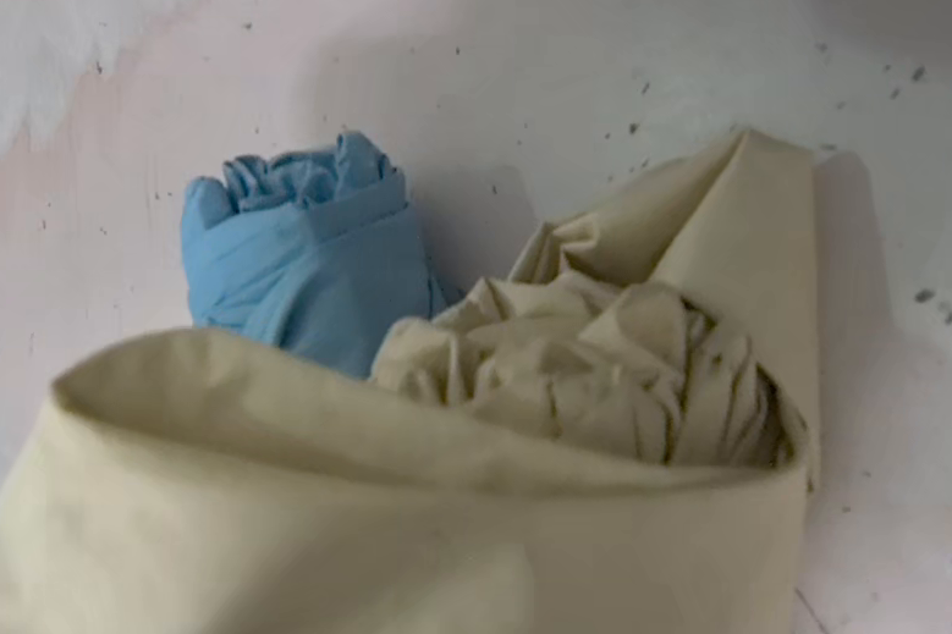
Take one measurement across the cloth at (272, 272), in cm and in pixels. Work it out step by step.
Real size ~ 5.0 cm
Endpoints: (188, 292), (422, 239)
Size in pixels = sqrt((422 - 188)**2 + (292 - 239)**2) = 240 px
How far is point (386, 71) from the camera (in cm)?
21.0
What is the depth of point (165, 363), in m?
0.093
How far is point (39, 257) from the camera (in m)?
0.398
